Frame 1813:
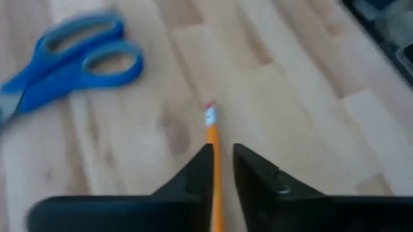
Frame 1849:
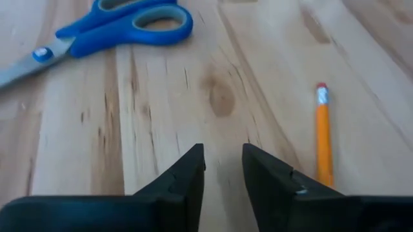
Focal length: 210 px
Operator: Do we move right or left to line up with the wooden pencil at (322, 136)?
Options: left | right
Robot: right
